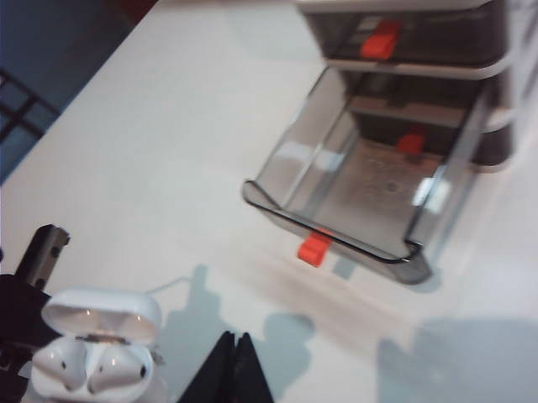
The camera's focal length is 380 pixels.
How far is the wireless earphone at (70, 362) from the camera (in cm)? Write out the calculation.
Actual size ≈ 1.7 cm
Edge pixels: (48, 346), (85, 373)
Apparent size = sqrt((85 - 48)^2 + (373 - 346)^2) = 46 px
Depth = focal length * actual size / apparent size = 380 * 1.7 / 46 = 14.0 cm
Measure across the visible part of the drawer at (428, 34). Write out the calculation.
Actual size ≈ 12.0 cm
Edge pixels: (317, 39), (506, 32)
Apparent size = sqrt((506 - 317)^2 + (39 - 32)^2) = 189 px
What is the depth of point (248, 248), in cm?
36.7
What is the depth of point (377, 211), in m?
0.323
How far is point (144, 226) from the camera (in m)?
0.457
